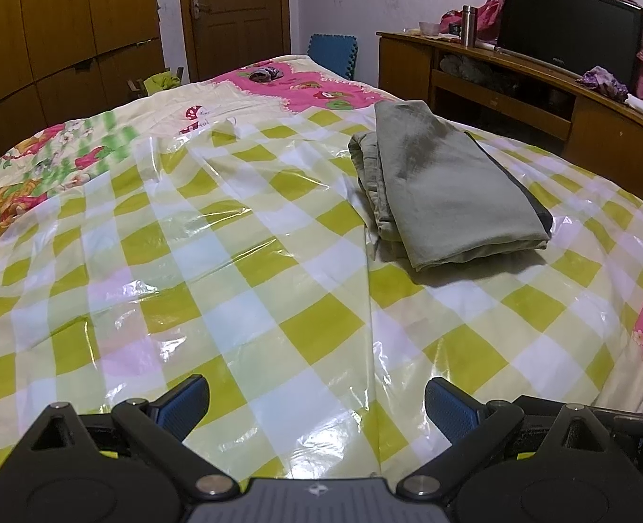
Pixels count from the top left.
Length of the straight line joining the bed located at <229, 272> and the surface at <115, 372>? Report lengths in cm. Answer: 15.2 cm
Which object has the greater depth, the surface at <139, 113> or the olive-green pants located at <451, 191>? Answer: The surface at <139, 113>
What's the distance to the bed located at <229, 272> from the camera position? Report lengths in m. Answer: 0.351 m
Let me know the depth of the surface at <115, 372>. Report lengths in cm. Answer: 25.8 cm
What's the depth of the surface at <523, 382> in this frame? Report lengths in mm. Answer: 232 mm
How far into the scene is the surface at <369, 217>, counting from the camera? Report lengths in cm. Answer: 40.2 cm
